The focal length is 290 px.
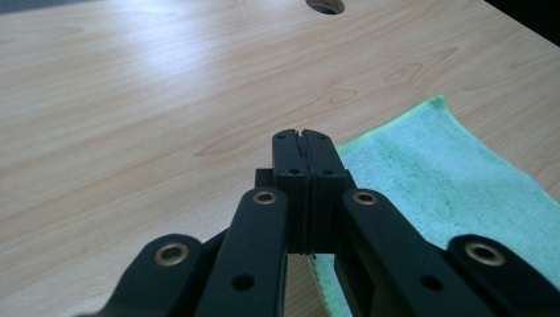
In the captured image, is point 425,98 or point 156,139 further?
point 425,98

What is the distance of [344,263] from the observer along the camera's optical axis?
0.081m

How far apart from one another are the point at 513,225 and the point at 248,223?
0.223 m

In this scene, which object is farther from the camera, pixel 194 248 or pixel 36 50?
pixel 36 50

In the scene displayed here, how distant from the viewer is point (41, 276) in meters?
0.150

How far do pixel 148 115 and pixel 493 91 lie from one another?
1.115ft

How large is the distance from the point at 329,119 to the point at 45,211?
0.206 metres

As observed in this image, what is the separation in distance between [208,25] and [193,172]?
6.70 inches

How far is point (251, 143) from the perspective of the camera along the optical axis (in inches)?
8.57

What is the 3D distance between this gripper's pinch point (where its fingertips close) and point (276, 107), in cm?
13.9

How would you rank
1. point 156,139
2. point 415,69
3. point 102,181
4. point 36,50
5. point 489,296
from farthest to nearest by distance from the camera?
1. point 415,69
2. point 36,50
3. point 156,139
4. point 102,181
5. point 489,296

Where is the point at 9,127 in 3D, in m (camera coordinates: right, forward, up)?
(-0.185, 0.195, 0.021)

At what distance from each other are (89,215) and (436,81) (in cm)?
32.5

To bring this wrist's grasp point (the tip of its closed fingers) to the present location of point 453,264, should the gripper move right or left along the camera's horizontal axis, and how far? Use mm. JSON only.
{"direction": "right", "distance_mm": 32}

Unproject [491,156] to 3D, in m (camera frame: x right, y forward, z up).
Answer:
(0.181, 0.243, 0.002)

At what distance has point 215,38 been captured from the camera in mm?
278

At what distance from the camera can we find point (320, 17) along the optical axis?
328 mm

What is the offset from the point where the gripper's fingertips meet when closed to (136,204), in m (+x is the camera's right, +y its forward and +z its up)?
(-0.095, 0.071, -0.033)

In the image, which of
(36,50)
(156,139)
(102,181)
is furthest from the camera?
(36,50)

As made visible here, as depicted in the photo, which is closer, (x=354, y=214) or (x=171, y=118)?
(x=354, y=214)

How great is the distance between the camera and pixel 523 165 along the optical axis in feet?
0.817

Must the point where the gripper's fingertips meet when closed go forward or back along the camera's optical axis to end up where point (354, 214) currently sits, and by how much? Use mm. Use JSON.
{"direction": "back", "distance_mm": 37}

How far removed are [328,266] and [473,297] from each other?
0.133m

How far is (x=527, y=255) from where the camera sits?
0.635ft

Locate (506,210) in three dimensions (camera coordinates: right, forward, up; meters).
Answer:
(0.166, 0.208, -0.038)

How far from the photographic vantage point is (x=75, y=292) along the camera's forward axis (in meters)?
0.149

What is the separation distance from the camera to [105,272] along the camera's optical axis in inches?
6.13
